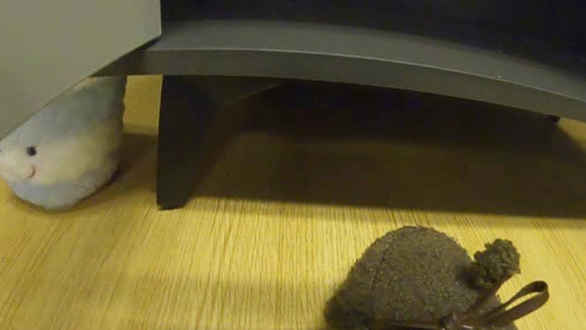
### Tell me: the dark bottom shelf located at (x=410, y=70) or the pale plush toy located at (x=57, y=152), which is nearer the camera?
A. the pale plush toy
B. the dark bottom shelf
B.

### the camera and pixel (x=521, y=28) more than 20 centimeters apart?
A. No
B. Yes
B.

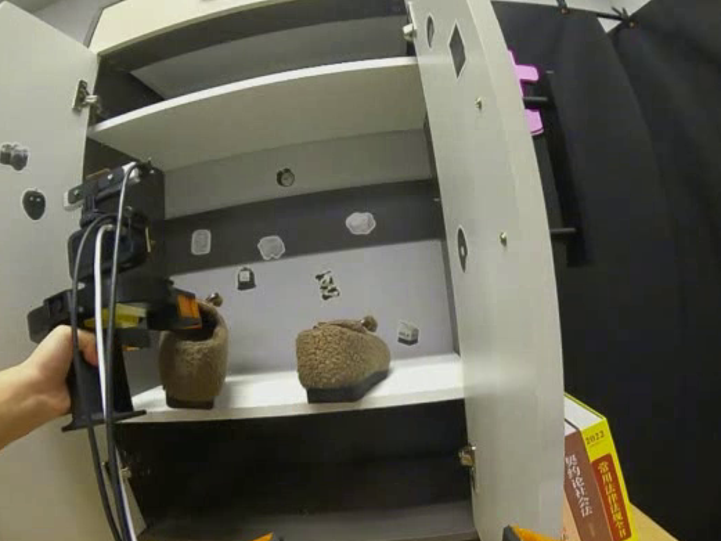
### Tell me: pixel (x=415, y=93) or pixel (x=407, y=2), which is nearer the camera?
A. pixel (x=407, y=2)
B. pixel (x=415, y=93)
A.

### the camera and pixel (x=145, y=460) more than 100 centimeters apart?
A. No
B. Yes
A.

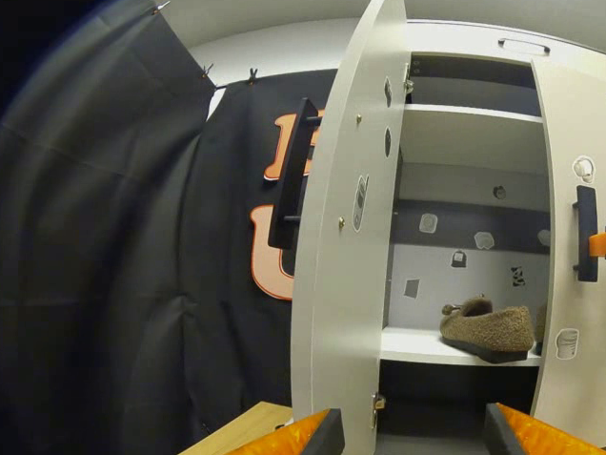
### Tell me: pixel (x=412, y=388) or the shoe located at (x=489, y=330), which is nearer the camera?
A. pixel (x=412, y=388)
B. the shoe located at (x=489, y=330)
B.

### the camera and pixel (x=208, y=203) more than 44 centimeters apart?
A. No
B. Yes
B.

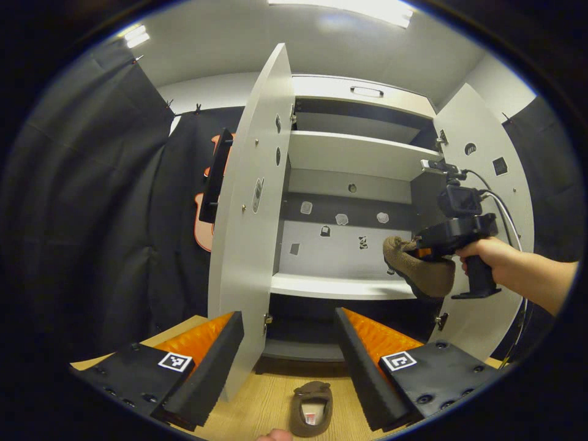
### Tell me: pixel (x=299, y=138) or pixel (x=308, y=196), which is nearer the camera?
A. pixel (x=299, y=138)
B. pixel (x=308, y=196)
A.

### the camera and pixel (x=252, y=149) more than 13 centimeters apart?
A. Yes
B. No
A.

